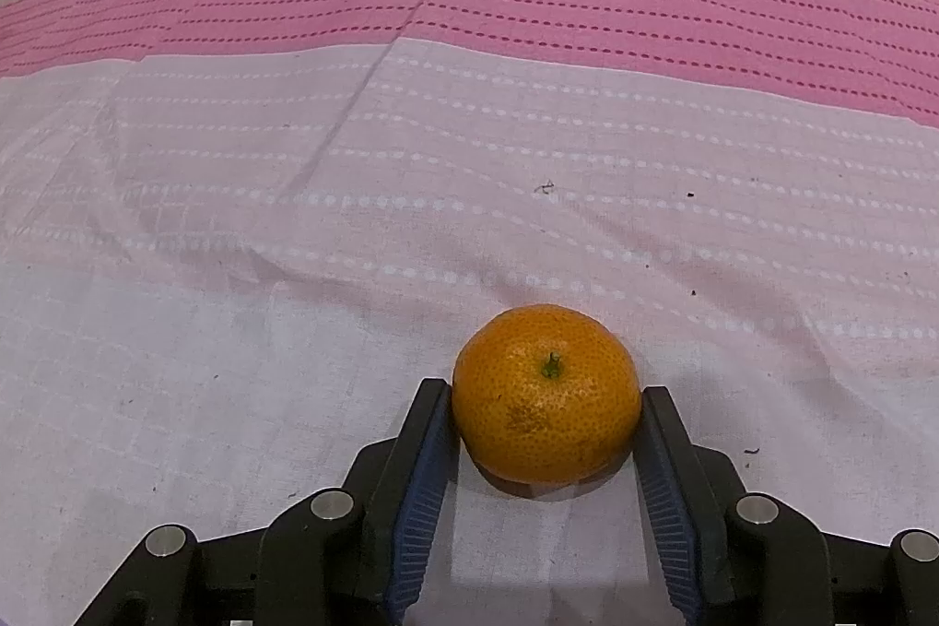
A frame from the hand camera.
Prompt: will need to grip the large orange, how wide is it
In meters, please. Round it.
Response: Maybe 0.04 m.

